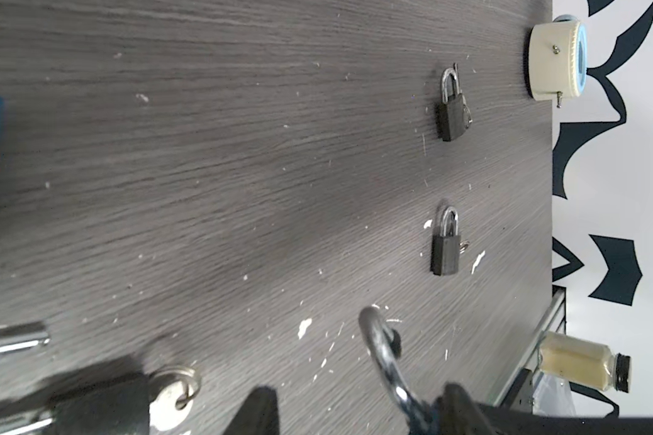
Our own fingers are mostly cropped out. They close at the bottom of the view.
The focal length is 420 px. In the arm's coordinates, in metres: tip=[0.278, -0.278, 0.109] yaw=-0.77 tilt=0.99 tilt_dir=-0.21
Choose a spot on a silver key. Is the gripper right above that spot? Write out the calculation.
Silver key: at (169, 402)
Spot straight below the gripper: (137, 320)
Offset right in the image ≈ 0.009 m
Offset up in the image ≈ -0.030 m
Image right, in the arm's axes = (cos(yaw), sin(yaw)) = (cos(-0.77), sin(-0.77)) = (0.718, -0.696)
Image up, in the arm's axes = (-sin(yaw), cos(yaw)) = (0.696, 0.718)
Move = offset right × image right + offset up × image up = 0.009 × (0.718, -0.696) + (-0.030) × (0.696, 0.718) = (-0.014, -0.028) m
Goal = tip + move = (0.278, -0.278) + (-0.014, -0.028) = (0.264, -0.306) m
Length of the move = √((-0.014)² + (-0.028)²) = 0.031 m
Lined up (within 0.02 m)? 0.031 ≥ 0.02, so no
